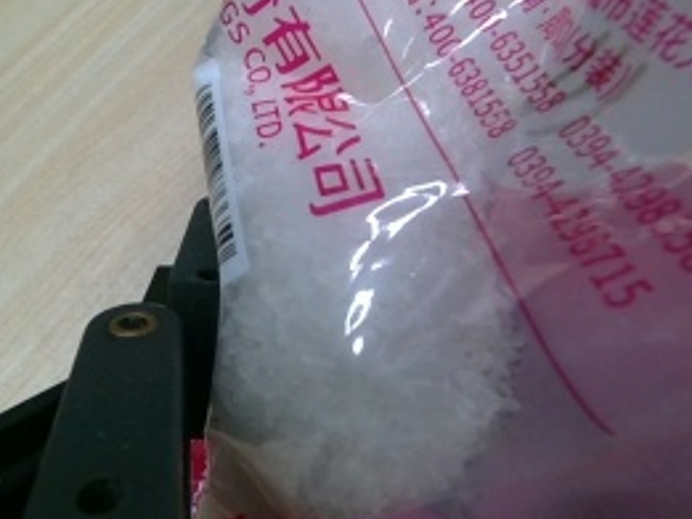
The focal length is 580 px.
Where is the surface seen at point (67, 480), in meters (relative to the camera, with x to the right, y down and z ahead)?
(-0.024, 0.019, 0.048)

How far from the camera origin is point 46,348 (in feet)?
0.415

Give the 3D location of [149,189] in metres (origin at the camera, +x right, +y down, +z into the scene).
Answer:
(-0.051, -0.018, 0.146)

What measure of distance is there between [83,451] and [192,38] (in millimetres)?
148

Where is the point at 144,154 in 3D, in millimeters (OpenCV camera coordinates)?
(-55, -28, 151)

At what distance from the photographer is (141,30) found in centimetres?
17.1

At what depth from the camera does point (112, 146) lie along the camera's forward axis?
0.496 ft

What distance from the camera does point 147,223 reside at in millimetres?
142

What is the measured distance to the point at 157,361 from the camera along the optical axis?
0.068 m

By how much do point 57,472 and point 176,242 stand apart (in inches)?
3.75

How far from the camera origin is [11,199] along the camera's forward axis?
0.143 metres

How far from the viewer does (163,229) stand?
14.1 centimetres

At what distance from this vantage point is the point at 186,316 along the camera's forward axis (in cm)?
8.2

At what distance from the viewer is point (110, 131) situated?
154 millimetres
